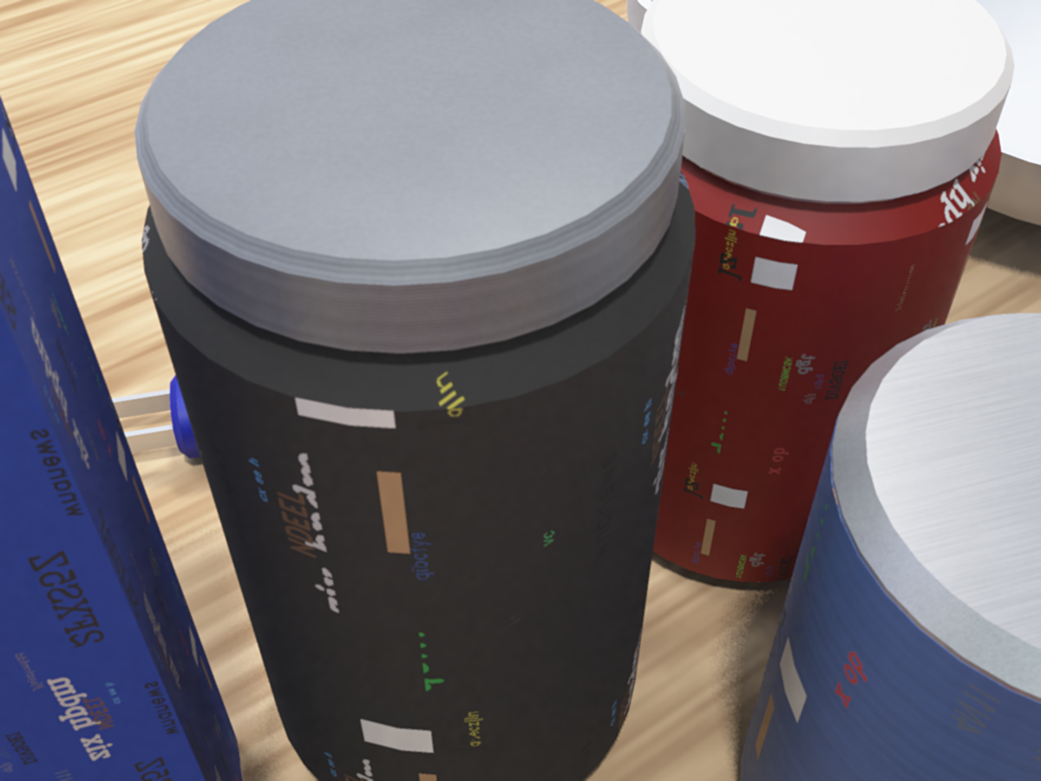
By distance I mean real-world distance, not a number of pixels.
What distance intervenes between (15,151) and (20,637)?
6.0 centimetres

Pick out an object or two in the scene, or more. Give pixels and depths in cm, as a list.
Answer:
- jar (810, 239): 20.6 cm

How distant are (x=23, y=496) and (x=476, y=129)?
7.1 centimetres

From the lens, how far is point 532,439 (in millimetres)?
158

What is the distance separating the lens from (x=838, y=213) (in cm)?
20.6

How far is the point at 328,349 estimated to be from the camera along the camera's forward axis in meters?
0.149

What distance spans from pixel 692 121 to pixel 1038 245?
21.2 cm

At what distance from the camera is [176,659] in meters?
0.188

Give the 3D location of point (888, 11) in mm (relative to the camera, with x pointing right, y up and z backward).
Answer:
(67, 69, -220)

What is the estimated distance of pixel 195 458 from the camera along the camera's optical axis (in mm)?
314

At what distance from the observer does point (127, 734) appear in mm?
174

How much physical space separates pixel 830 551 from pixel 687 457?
0.082 m

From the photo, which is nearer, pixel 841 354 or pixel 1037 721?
pixel 1037 721

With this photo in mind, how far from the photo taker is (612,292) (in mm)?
157

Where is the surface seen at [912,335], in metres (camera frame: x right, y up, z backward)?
(0.075, 0.011, -0.230)

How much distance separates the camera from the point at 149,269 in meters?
0.166

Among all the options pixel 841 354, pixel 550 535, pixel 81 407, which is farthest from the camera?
pixel 841 354

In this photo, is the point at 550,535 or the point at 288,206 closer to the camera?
the point at 288,206
